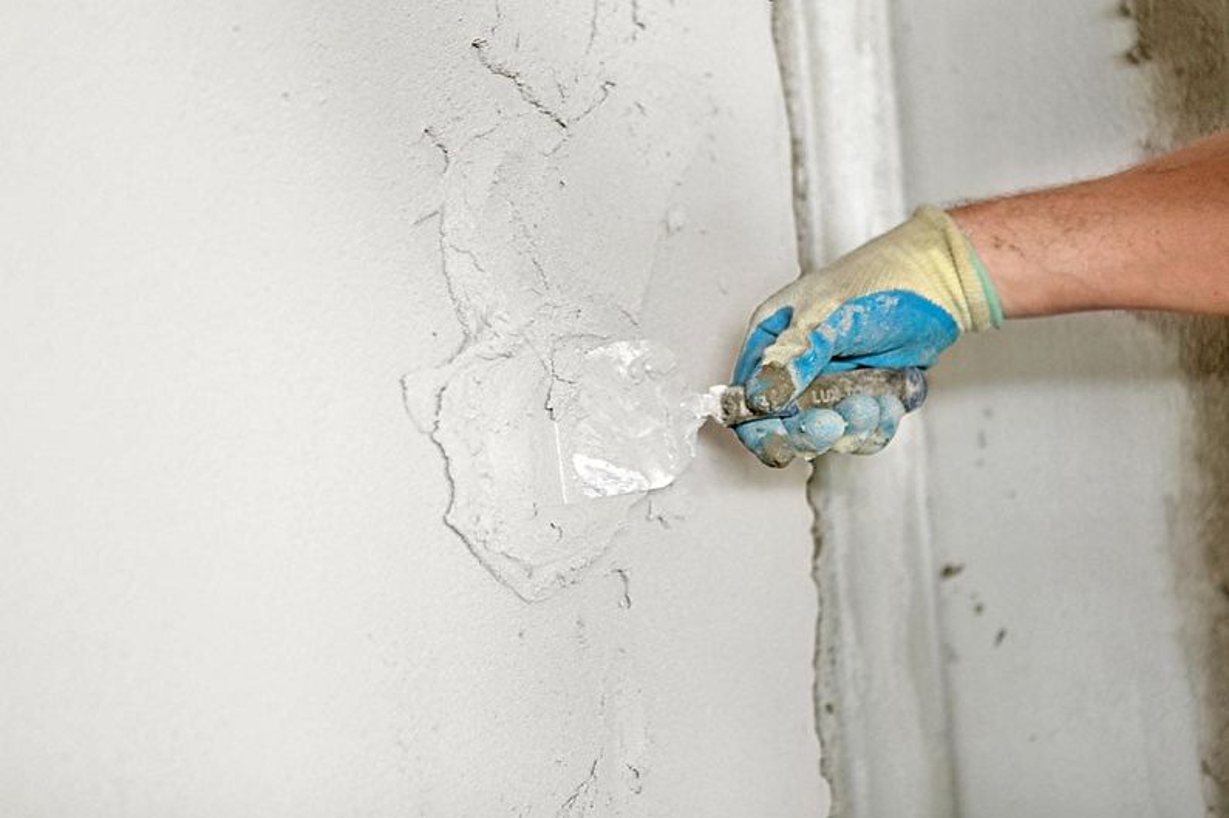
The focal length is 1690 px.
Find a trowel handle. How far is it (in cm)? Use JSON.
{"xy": [835, 393], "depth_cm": 94.8}
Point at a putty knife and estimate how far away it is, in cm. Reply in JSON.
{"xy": [665, 415], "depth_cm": 98.1}
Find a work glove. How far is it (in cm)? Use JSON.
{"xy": [855, 333], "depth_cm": 94.2}
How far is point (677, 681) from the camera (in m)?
1.01
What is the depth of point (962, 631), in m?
1.19
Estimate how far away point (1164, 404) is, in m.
1.09
